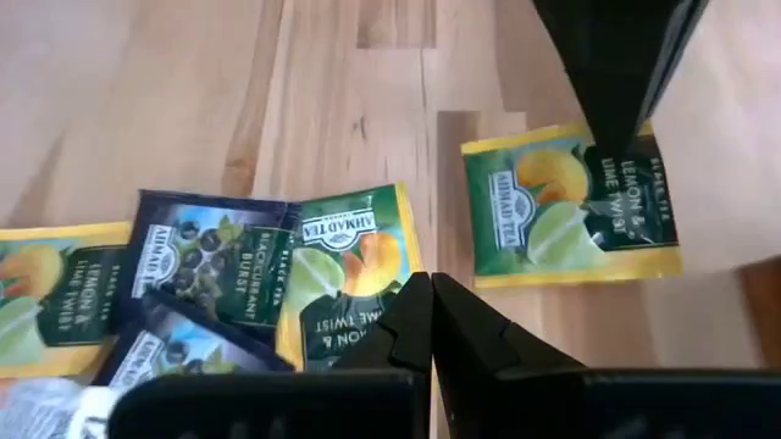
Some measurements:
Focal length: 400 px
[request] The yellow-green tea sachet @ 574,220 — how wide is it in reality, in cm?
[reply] 8.5 centimetres
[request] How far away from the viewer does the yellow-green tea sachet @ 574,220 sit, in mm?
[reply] 173 millimetres
